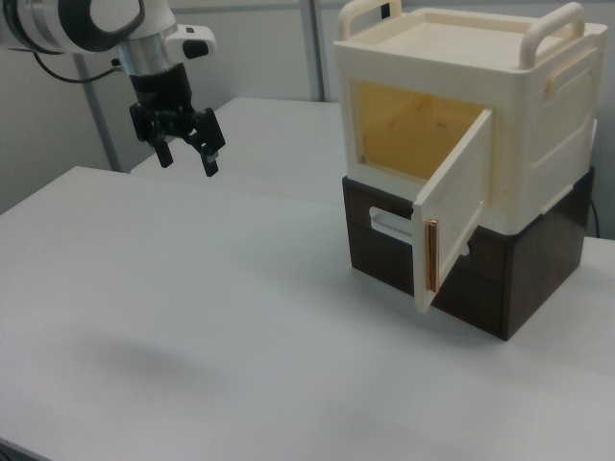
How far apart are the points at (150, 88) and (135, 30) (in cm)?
8.2
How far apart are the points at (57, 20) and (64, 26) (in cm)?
1.0
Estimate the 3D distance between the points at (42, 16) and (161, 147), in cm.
28.4
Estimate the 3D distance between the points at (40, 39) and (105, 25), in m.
0.085
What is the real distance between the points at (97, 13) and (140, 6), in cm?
6.4
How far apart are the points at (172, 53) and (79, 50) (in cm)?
12.6
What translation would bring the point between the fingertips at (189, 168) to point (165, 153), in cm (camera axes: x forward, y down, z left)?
1.1, -2.5, 4.0
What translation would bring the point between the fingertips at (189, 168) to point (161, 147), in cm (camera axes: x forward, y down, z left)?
0.2, -3.3, 4.3
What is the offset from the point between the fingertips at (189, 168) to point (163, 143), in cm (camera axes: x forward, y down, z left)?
0.5, -3.9, 4.1
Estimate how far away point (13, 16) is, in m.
0.675
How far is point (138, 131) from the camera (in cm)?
88.9
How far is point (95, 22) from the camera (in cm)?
65.0
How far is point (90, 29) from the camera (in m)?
0.651
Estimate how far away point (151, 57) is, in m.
0.754
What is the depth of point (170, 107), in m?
0.803
